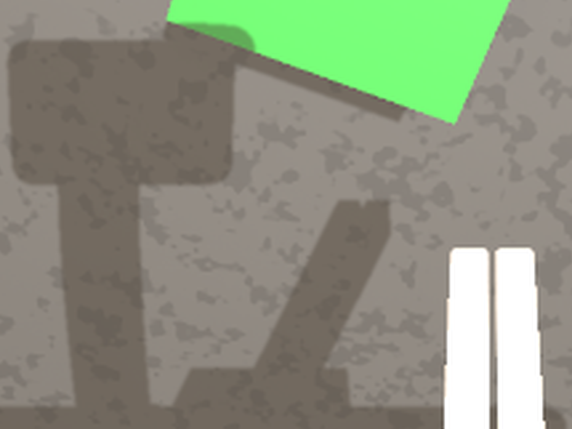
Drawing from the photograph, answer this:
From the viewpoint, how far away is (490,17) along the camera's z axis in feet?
0.661

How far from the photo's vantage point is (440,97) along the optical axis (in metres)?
0.211

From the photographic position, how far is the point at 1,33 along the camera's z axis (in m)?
0.277

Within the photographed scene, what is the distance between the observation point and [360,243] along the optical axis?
0.959ft

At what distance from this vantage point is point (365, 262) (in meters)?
0.295
